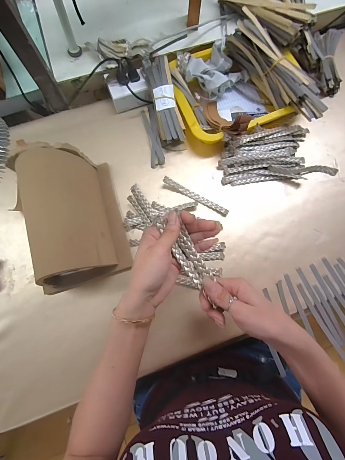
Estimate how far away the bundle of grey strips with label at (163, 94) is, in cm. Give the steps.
Opposite edges: (156, 57), (176, 141)
Actual span ≈ 16.3 cm
Span in the image = √((176 − 156)² + (141 − 57)²) = 86 px
Focal length ≈ 230 px
Distance = focal length × actual span / span in the image = 230 × 16.3 / 86 = 43.6 cm
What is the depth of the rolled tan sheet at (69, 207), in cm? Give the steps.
Opposite edges: (21, 139), (60, 292)
Actual span ≈ 25.5 cm
Span in the image = √((60 − 21)² + (292 − 139)²) = 158 px
Distance = focal length × actual span / span in the image = 230 × 25.5 / 158 = 37.1 cm
